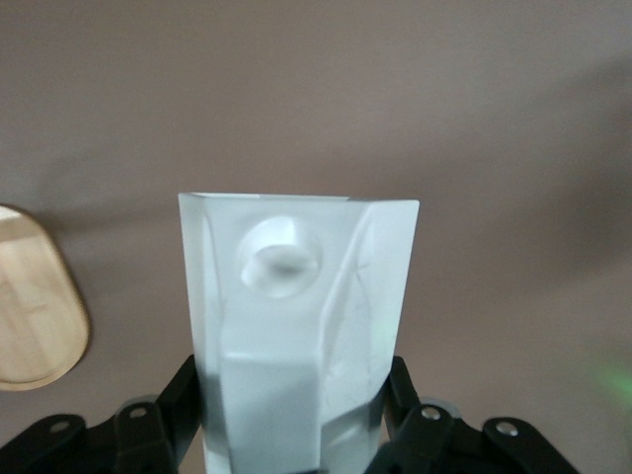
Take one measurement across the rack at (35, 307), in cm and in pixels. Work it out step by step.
Physical size ~ 18.2 cm
Opposite edges: (45, 232), (45, 385)
Apparent size = 385 - 232 = 153 px
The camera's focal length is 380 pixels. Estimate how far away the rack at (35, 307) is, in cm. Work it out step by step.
Distance from the camera = focal length * physical size / apparent size = 380 * 18.2 / 153 = 45.2 cm
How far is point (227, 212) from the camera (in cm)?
11.1
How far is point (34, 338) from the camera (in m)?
0.44
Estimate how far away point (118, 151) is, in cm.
43.9
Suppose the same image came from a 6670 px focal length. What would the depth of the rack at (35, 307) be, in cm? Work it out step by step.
Distance from the camera = focal length * physical size / apparent size = 6670 * 18.2 / 153 = 793.4 cm
